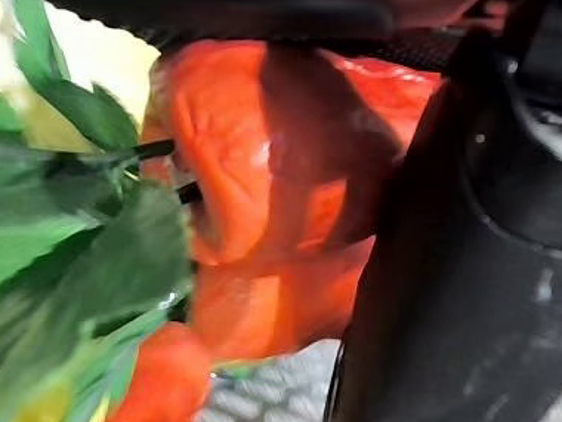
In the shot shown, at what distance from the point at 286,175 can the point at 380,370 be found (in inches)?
1.34

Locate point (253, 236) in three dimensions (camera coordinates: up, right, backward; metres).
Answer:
(-0.004, -0.004, -0.070)

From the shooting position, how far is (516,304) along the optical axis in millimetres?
54

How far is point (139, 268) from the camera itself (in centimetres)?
10.7

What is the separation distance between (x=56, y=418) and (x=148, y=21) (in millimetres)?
128

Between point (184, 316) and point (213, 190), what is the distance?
3.9cm

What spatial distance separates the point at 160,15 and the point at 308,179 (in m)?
0.03

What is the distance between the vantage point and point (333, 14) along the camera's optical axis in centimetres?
6.0

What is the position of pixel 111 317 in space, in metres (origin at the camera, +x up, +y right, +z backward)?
(-0.029, -0.045, -0.130)

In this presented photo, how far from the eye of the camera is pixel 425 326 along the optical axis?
6.1 centimetres

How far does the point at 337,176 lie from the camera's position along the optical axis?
68 mm

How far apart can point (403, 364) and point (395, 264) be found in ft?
0.05

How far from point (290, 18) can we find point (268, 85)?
0.01m

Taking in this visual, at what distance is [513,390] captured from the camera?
62mm

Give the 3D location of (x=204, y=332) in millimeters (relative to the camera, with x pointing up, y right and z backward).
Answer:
(-24, -15, -93)

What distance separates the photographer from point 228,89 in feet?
0.23

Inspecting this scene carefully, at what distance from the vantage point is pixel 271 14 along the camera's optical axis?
62 millimetres

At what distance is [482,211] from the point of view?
0.05 metres
